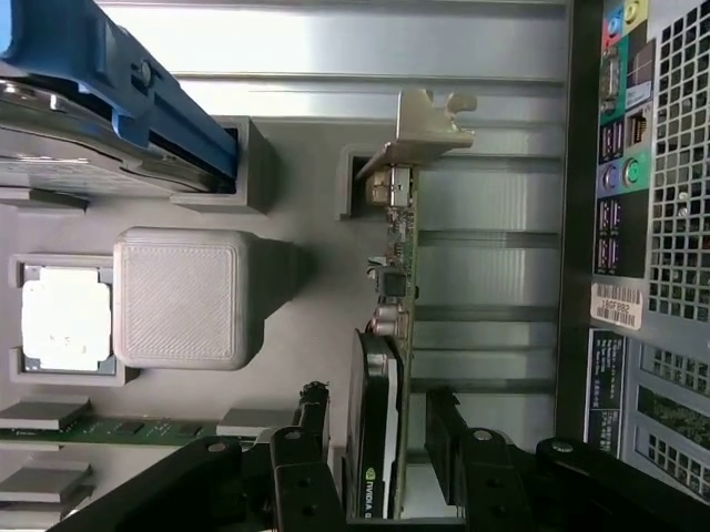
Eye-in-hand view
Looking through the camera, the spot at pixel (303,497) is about 7.8 cm away.
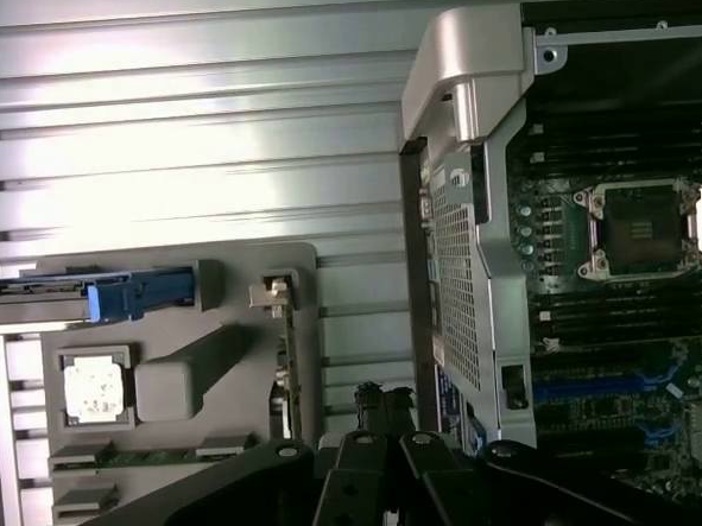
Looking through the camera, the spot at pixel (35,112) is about 37.0 cm away.
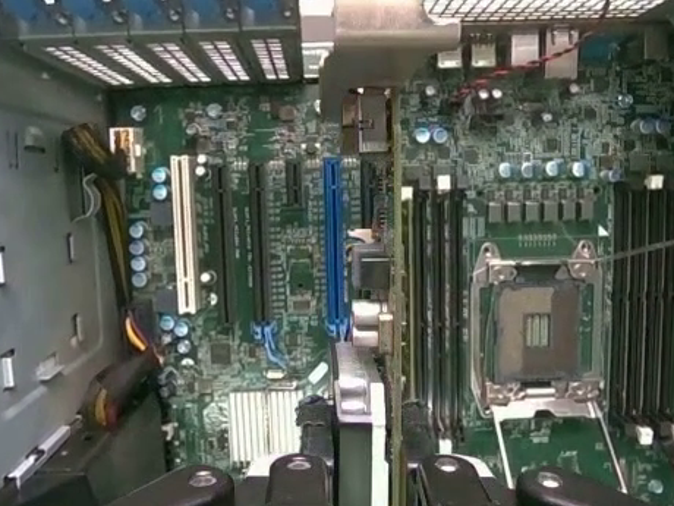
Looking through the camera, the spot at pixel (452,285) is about 32.9 cm away.
